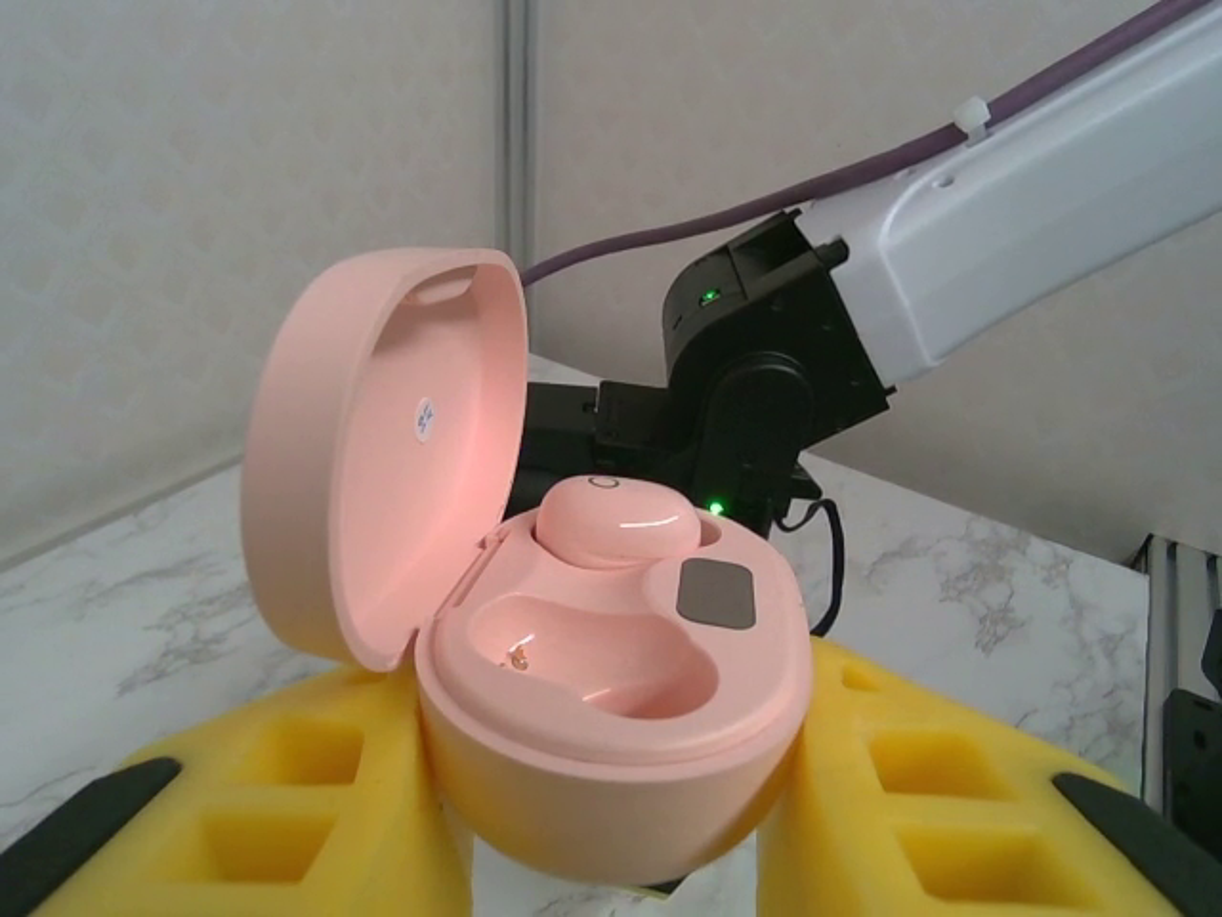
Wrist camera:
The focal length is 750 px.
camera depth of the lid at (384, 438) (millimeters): 80
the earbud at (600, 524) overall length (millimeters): 21
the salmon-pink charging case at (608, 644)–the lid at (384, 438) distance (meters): 0.03
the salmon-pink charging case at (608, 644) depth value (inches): 3
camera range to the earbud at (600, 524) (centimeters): 9
